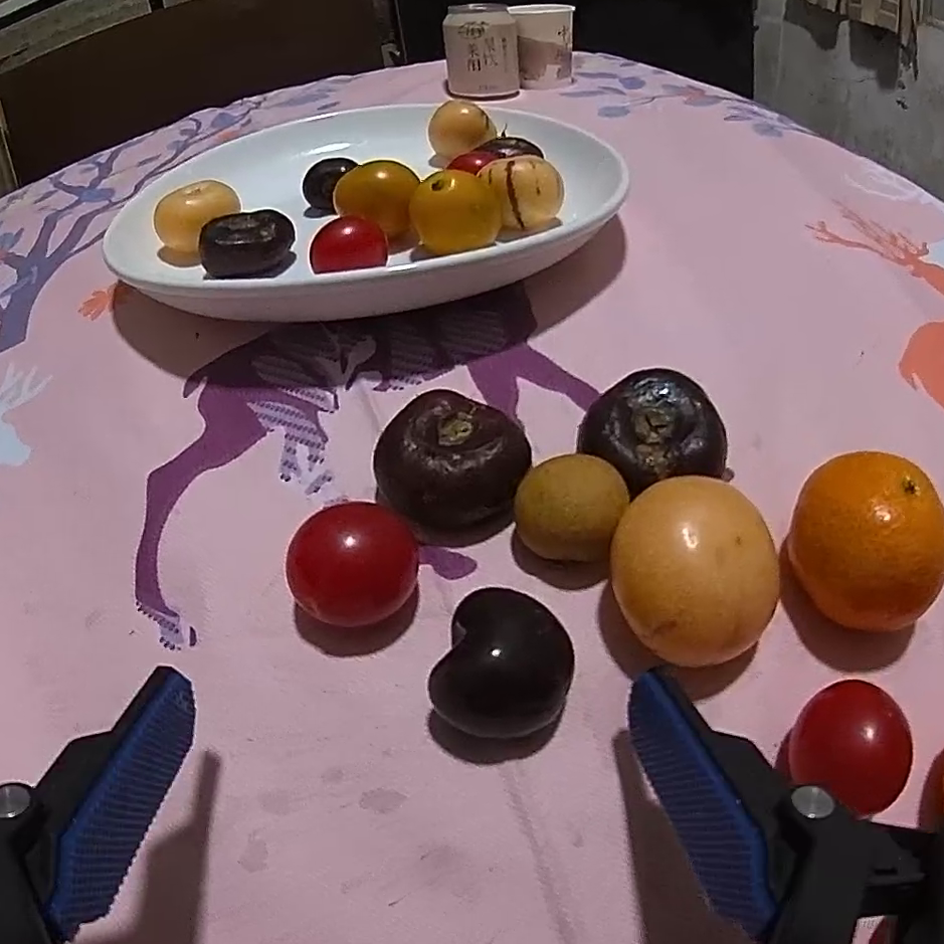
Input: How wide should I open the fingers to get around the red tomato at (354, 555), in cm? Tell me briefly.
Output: 3.1 centimetres
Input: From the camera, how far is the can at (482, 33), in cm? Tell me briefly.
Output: 41.0 centimetres.
